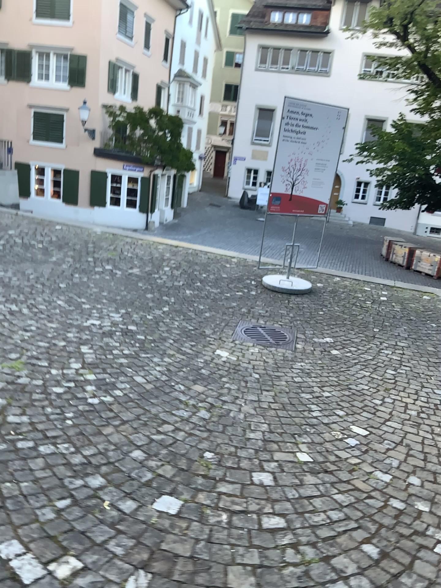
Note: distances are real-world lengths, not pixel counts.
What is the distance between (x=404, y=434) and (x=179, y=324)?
220 centimetres

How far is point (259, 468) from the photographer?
7.62 feet

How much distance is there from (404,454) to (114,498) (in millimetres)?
1550

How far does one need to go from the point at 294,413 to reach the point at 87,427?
4.03 ft

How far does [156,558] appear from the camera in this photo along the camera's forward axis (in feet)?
5.58

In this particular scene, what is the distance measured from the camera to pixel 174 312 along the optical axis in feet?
15.6

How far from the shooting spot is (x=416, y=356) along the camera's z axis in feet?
14.3

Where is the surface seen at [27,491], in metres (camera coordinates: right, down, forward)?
(-0.74, 0.79, 1.91)

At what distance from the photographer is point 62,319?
4.08m

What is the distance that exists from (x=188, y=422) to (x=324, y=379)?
133 centimetres

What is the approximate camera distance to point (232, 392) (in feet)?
10.4

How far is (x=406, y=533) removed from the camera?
1993 mm

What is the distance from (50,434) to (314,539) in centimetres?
128

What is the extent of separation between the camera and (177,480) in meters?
2.15

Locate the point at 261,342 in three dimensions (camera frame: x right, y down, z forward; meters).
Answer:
(0.37, 0.47, 4.29)

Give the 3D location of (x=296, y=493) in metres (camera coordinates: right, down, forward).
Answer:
(0.33, 0.90, 2.16)

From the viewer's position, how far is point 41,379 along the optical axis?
2912mm

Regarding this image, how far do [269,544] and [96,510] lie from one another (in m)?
0.66

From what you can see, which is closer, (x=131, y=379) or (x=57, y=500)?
(x=57, y=500)
